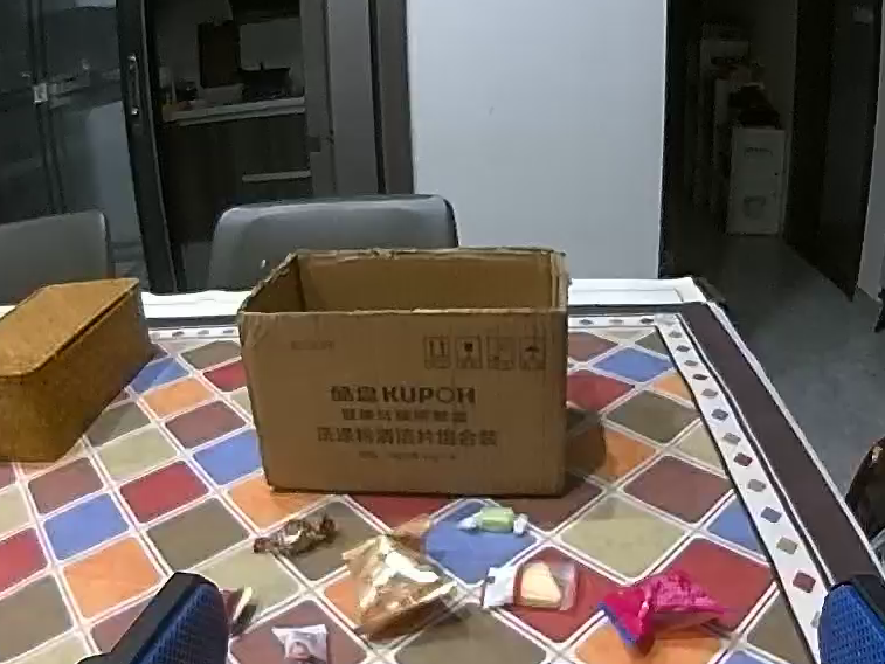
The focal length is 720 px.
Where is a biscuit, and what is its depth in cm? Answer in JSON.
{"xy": [532, 585], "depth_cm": 42.9}
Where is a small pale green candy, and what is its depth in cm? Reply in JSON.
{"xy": [493, 520], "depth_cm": 49.2}
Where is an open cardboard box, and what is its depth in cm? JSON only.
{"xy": [415, 378], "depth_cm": 48.0}
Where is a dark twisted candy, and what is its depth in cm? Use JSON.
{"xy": [295, 532], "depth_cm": 46.5}
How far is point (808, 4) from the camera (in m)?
2.986
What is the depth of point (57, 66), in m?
1.552
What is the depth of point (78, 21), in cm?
150.5
